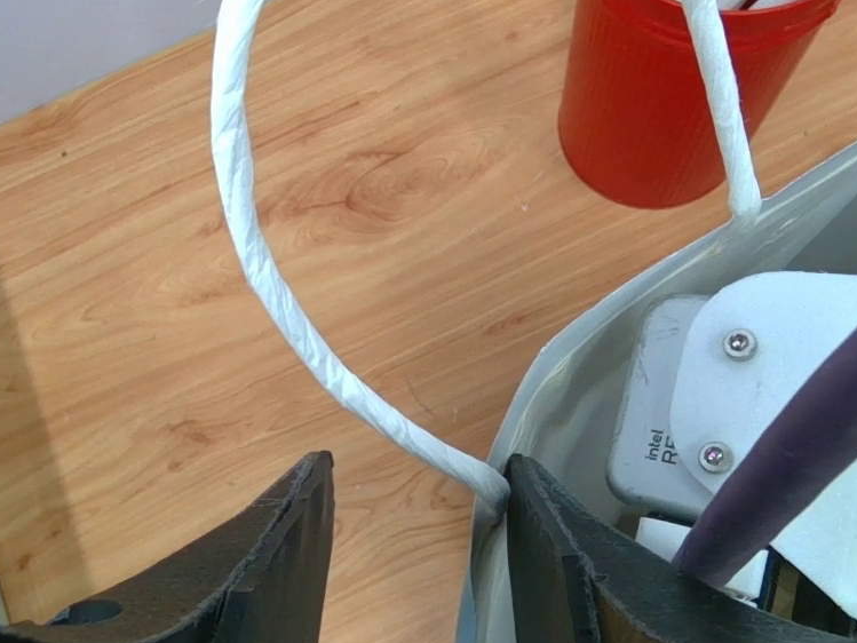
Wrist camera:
Say whether the cup is less than 0.5 m from the pincer tips. Return a boolean.
Answer: True
